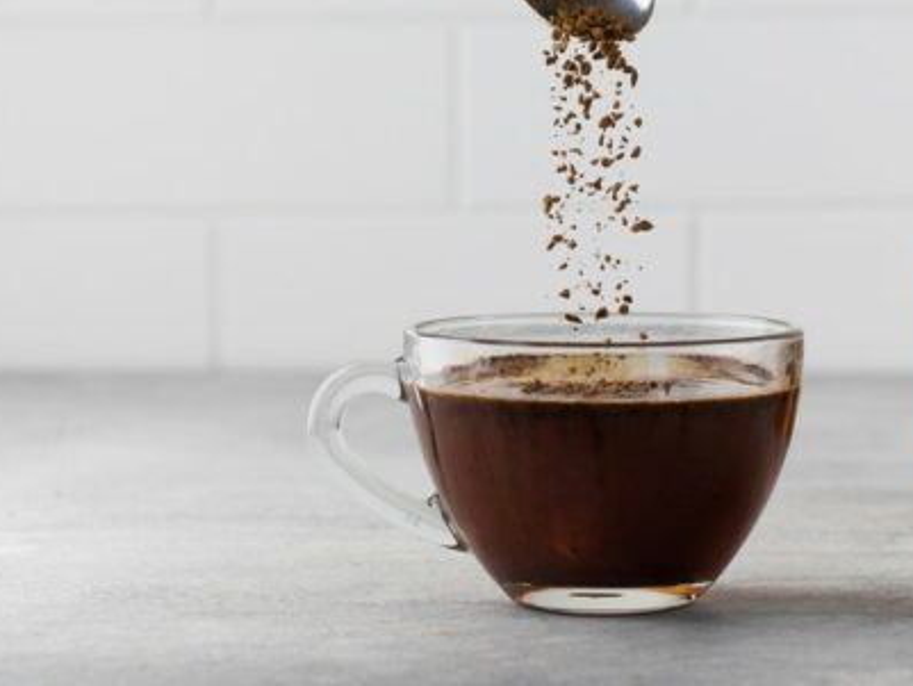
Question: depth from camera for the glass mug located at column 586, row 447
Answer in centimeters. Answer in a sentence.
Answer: The glass mug located at column 586, row 447 sits 86.9 centimeters from the camera.

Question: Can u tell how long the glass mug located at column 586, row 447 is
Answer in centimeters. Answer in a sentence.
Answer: The estimated length of the glass mug located at column 586, row 447 is 12.0 centimeters.

